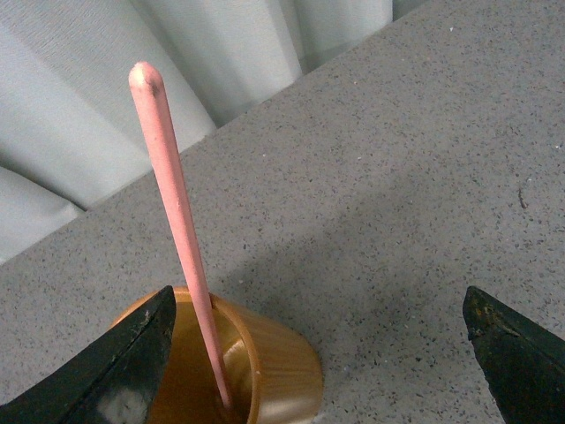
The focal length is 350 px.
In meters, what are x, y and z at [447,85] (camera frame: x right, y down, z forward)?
(0.145, -0.116, 0.308)

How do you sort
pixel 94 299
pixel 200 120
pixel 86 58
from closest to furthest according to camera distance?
1. pixel 86 58
2. pixel 94 299
3. pixel 200 120

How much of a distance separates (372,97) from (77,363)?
31.7 centimetres

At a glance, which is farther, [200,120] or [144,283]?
[200,120]

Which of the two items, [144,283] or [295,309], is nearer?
[295,309]

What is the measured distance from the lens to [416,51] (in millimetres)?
332

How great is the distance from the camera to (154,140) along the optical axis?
3.69 inches

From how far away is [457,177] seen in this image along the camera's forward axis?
0.272 meters

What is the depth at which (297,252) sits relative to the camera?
28.4 centimetres

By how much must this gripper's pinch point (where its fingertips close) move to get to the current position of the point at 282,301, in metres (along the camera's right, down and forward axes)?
(-0.008, 0.043, 0.170)

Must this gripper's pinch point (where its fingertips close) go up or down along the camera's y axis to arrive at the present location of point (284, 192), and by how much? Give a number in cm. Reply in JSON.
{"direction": "up", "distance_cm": 4.4}

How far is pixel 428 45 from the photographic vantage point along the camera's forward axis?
1.086 ft

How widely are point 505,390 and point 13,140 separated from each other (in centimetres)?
37.2

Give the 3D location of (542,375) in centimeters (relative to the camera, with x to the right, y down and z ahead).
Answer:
(5.4, 3.3, 7.3)

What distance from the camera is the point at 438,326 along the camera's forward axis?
235 mm

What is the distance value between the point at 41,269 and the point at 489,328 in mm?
395

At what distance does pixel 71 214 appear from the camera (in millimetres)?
366

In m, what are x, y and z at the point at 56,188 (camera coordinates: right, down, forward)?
(-0.229, -0.028, 0.352)

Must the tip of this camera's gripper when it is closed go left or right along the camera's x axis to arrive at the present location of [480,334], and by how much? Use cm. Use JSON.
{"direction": "right", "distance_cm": 4.4}

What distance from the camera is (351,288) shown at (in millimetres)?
261

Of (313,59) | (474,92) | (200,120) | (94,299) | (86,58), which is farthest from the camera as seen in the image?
(313,59)

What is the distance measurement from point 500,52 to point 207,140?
0.281m

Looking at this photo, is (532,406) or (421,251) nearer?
(532,406)

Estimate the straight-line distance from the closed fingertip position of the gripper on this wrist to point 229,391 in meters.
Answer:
0.115

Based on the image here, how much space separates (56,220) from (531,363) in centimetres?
40.6

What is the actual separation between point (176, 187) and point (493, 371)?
9.8 centimetres

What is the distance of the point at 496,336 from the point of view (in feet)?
0.280
